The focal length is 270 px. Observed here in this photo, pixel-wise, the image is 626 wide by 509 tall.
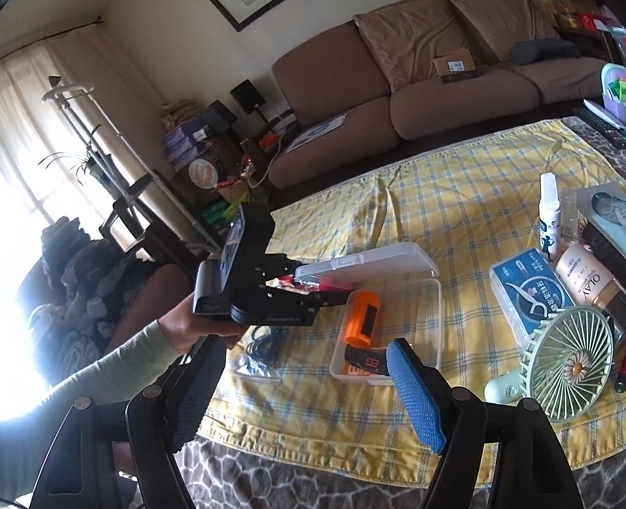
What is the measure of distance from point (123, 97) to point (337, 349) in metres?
2.188

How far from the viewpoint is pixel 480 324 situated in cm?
20.3

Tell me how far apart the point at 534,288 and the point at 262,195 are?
1.335 meters

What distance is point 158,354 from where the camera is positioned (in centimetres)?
25.8

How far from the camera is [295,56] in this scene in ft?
4.186

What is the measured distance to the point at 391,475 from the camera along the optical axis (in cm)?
14.8

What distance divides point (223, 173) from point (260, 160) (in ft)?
1.950

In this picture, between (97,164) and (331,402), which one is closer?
(331,402)

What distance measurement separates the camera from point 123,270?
837mm

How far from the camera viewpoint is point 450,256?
0.281 m

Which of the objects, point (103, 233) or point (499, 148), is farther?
point (103, 233)

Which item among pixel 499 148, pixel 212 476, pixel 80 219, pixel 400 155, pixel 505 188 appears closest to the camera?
pixel 212 476

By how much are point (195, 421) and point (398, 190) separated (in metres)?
0.444

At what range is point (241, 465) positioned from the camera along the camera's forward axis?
215 millimetres

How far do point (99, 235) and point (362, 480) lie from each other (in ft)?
5.339

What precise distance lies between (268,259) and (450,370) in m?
0.257

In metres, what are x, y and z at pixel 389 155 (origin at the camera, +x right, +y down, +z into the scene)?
(0.299, -0.386, 0.954)

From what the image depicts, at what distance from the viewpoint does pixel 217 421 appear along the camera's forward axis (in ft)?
0.914

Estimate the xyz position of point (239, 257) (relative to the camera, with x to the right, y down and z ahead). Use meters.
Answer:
(-0.067, 0.002, 0.238)

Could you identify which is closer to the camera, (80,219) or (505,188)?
(505,188)

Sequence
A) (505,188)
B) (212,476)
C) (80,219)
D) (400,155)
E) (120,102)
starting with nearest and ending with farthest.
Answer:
1. (212,476)
2. (505,188)
3. (400,155)
4. (80,219)
5. (120,102)

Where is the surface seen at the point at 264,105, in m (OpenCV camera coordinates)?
(-0.332, -1.053, 1.640)

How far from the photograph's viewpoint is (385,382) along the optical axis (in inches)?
8.20
